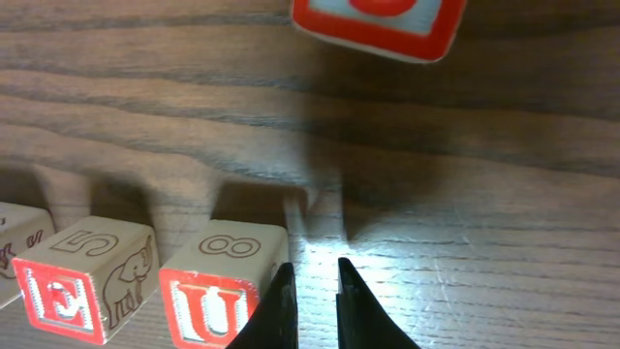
Along the viewing direction, how far away is the point at (286, 91)? Reply in plain English. It's roughly 3.7 inches from the lens.
depth of the point at (544, 260)
Reply in plain English. The point at (544, 260) sits about 3.7 inches away.
What's the camera depth reading for the point at (440, 242)? Reply in plain English. Close to 3.9 inches.
From this vantage point, how far off is the point at (133, 273)? Reply in plain English. Somewhere near 4.4 inches.
